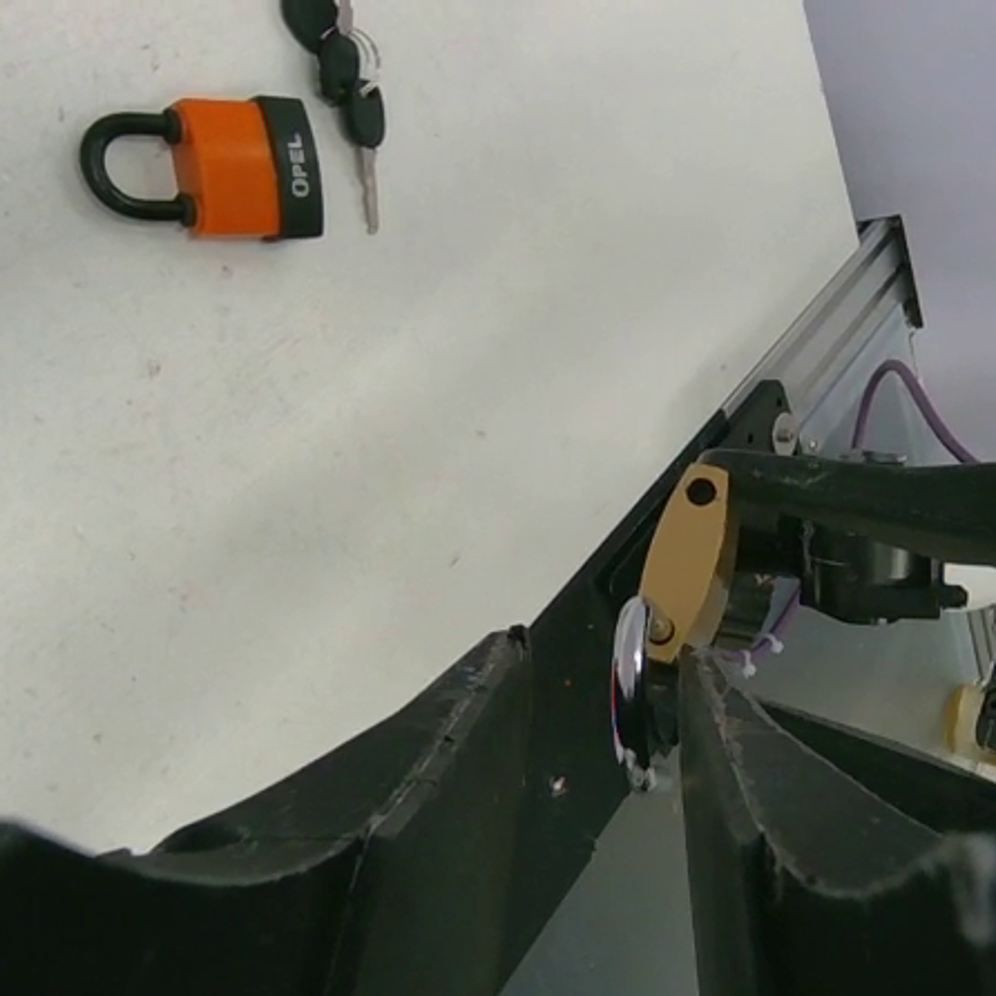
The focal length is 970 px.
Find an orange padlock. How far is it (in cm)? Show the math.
Position in the image: (240, 144)
Endpoints: (81, 167), (315, 167)
Span in pixels = 315 - 81 = 234 px
Actual span ≈ 7.1 cm
Distance = focal length · actual span / span in pixels = 970 · 7.1 / 234 = 29.4 cm
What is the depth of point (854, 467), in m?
0.17
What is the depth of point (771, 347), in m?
0.61
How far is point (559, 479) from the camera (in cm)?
47.3
